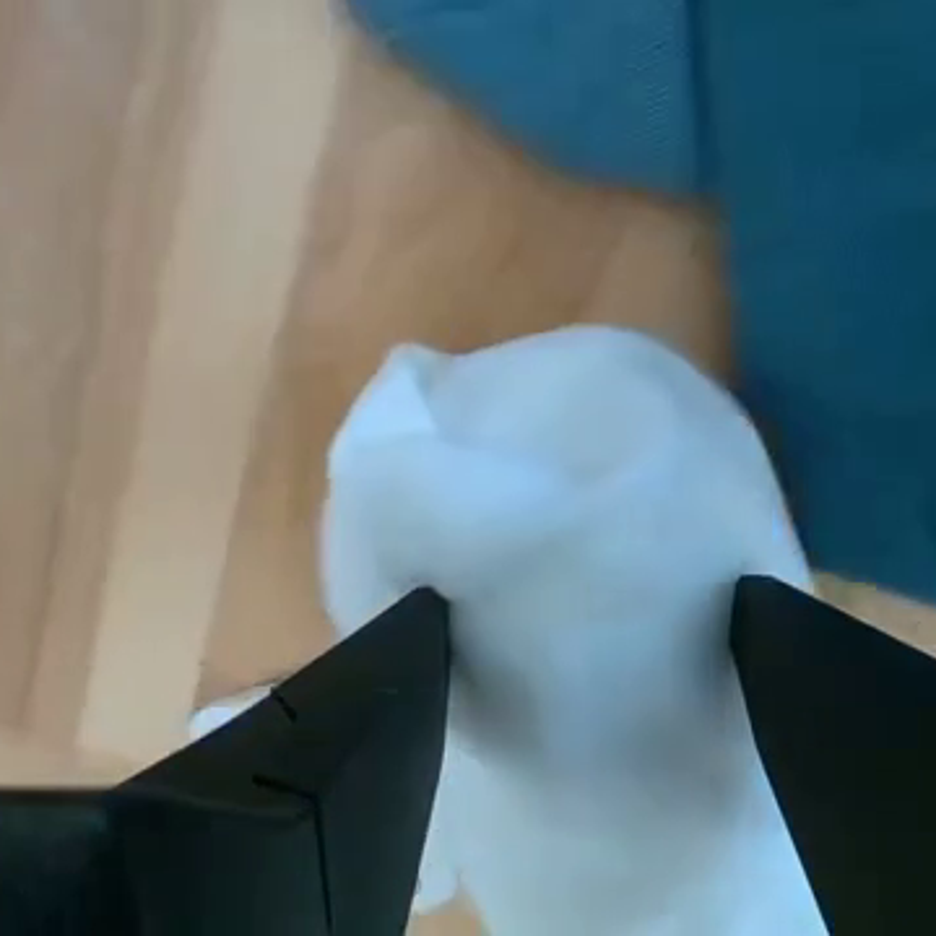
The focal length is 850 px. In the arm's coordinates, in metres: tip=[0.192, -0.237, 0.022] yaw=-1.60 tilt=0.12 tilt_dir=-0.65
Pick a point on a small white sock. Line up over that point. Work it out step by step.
Small white sock: pixel (565, 521)
Spot straight below the gripper: (586, 623)
Gap right in the picture ≈ -0.004 m
Gap up in the picture ≈ 0.016 m
Picture right, in the arm's axes = (cos(yaw), sin(yaw)) = (cos(-1.60), sin(-1.60)) = (-0.029, -1.000)
Picture up, in the arm's axes = (-sin(yaw), cos(yaw)) = (1.000, -0.029)
Move = gap right * picture right + gap up * picture up = -0.004 * (-0.029, -1.000) + 0.016 * (1.000, -0.029) = (0.016, 0.004) m
Goal = tip + move = (0.192, -0.237) + (0.016, 0.004) = (0.208, -0.233) m
Length of the move = sqrt(0.016^2 + 0.004^2) = 0.016 m
Lined up before moving (within 0.02 m)? 0.016 < 0.02, so yes
